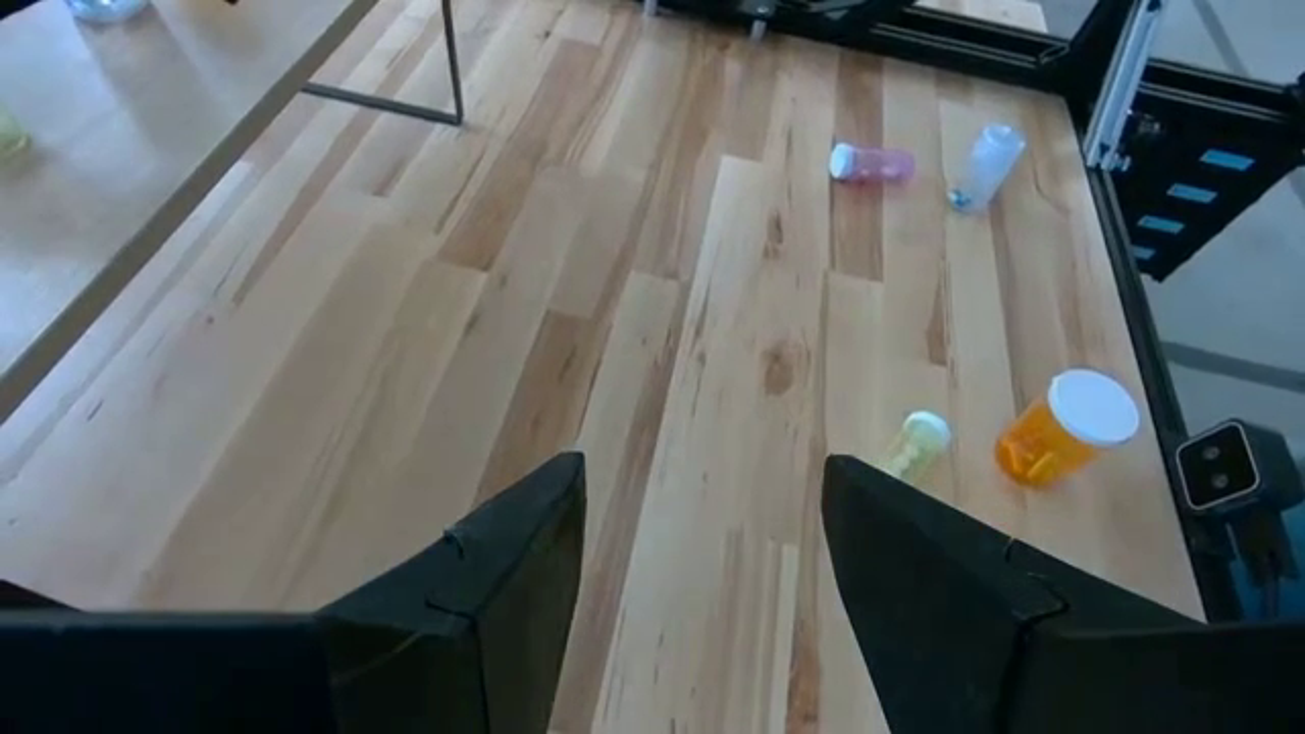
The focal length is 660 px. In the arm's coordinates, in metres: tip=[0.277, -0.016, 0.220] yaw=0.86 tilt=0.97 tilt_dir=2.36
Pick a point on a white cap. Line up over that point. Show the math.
White cap: at (1089, 400)
Spot straight below the gripper: (624, 709)
Error right in the picture ≈ 0.237 m
Error up in the picture ≈ 0.140 m
Picture right, in the arm's axes = (cos(yaw), sin(yaw)) = (cos(0.86), sin(0.86)) = (0.652, 0.758)
Picture up, in the arm's axes = (-sin(yaw), cos(yaw)) = (-0.758, 0.652)
Move = error right × picture right + error up × picture up = 0.237 × (0.652, 0.758) + 0.140 × (-0.758, 0.652) = (0.048, 0.271) m
Goal = tip + move = (0.277, -0.016) + (0.048, 0.271) = (0.325, 0.255) m
Distance to move = √(0.048² + 0.271²) = 0.275 m
Lined up before the move (within 0.02 m)? 0.275 ≥ 0.02, so no
